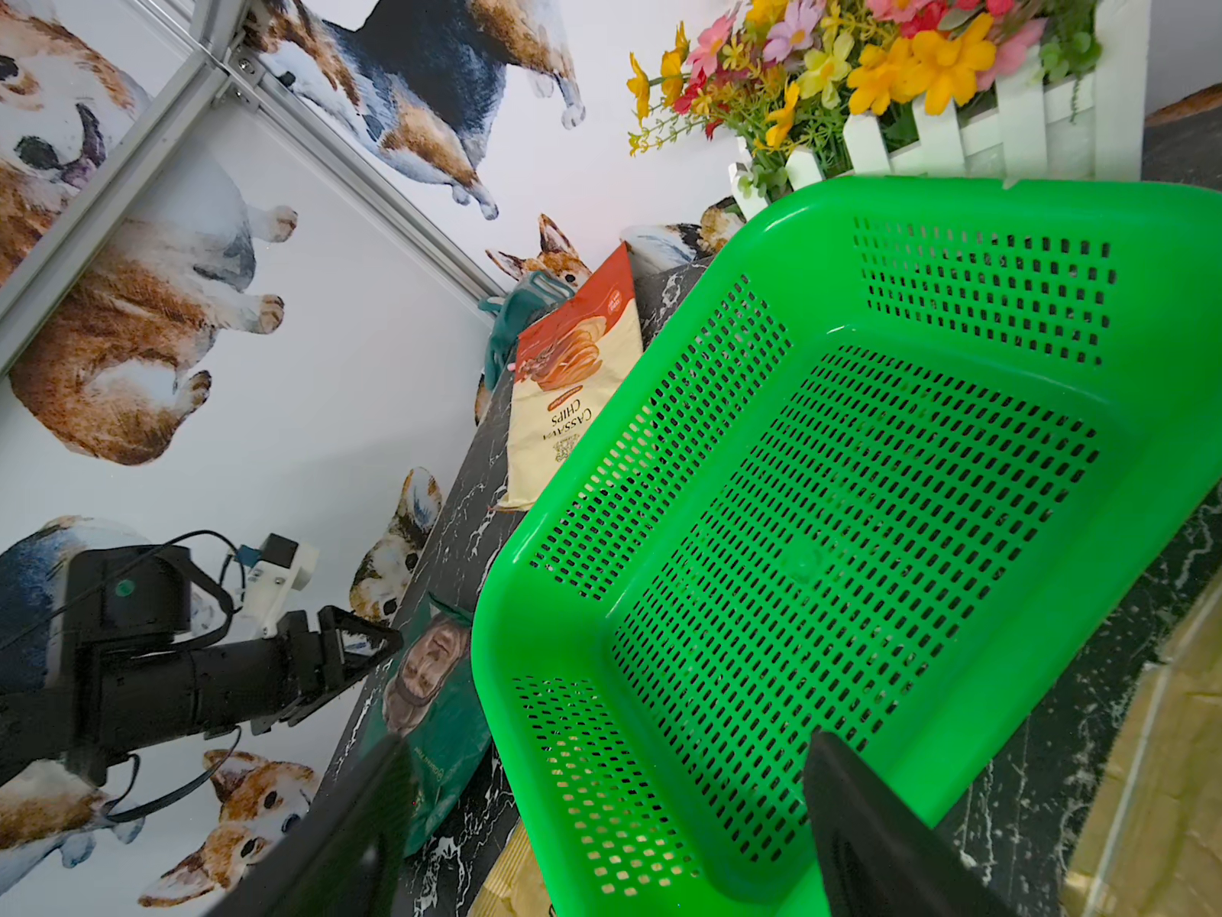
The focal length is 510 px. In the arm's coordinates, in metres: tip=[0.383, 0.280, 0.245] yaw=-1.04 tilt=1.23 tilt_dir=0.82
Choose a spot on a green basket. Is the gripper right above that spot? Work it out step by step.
Green basket: pixel (955, 383)
Spot straight below the gripper: (911, 840)
Offset right in the picture ≈ 0.093 m
Offset up in the picture ≈ 0.213 m
Picture right, in the arm's axes = (cos(yaw), sin(yaw)) = (cos(-1.04), sin(-1.04)) = (0.506, -0.862)
Picture up, in the arm's axes = (-sin(yaw), cos(yaw)) = (0.862, 0.506)
Move = offset right * picture right + offset up * picture up = 0.093 * (0.506, -0.862) + 0.213 * (0.862, 0.506) = (0.231, 0.028) m
Goal = tip + move = (0.383, 0.280) + (0.231, 0.028) = (0.614, 0.308) m
Length of the move = sqrt(0.231^2 + 0.028^2) = 0.233 m
Lined up (within 0.02 m)? 0.233 >= 0.02, so no
